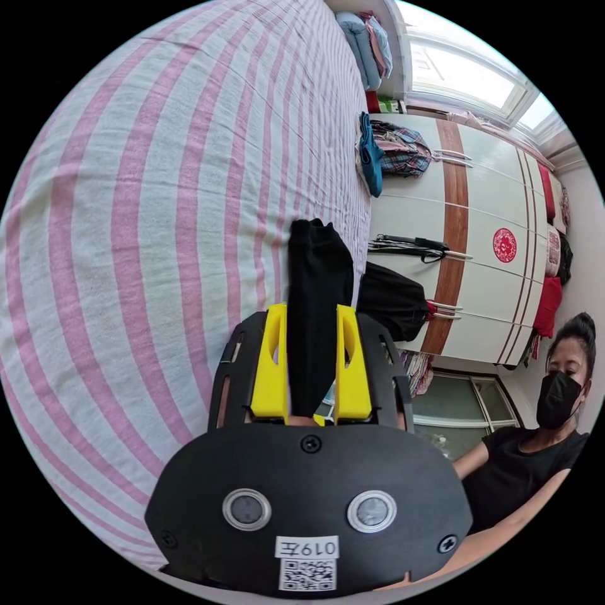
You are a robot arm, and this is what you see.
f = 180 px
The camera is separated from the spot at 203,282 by 4 inches.
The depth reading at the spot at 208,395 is 5 inches.
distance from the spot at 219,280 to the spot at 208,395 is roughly 4 inches
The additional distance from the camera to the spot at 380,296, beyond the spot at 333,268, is 46 inches.
